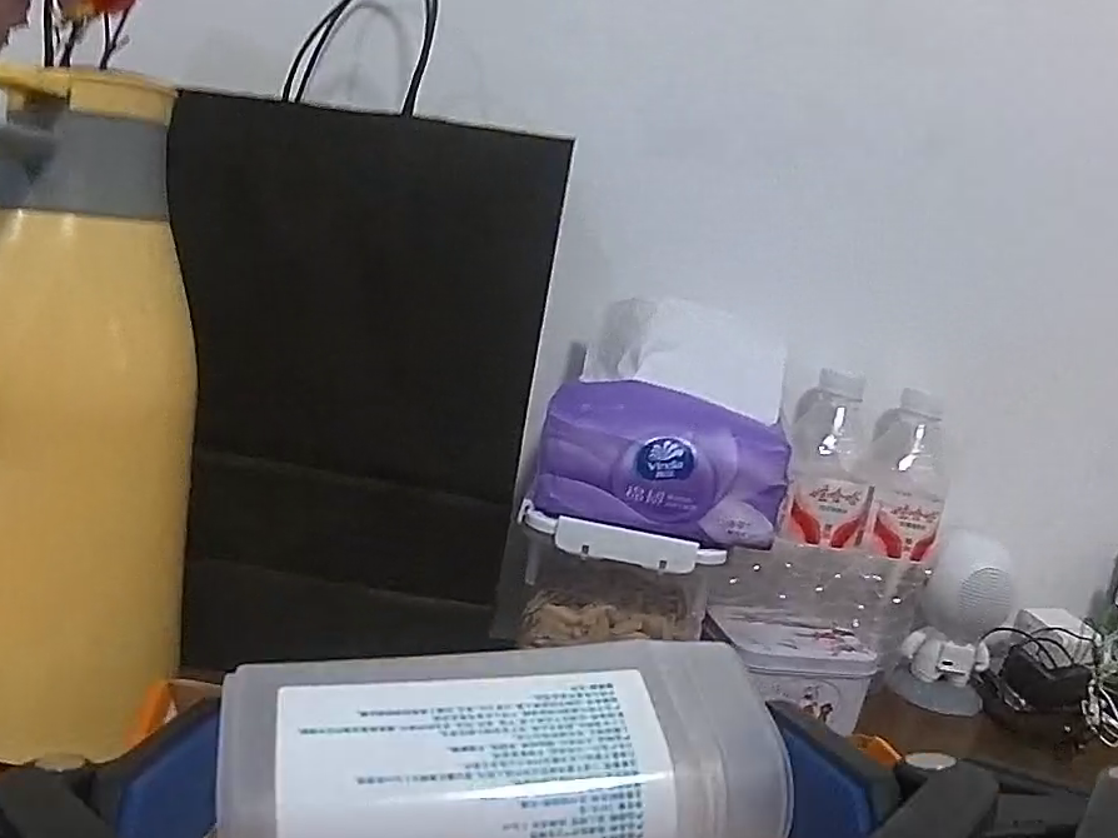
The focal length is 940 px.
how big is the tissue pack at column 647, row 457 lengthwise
It's 5.3 inches long.
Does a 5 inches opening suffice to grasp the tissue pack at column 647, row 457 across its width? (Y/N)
Y
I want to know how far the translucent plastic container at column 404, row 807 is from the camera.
Roughly 4.3 inches.
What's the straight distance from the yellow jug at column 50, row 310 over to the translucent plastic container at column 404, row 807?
I'd say 12.4 inches.
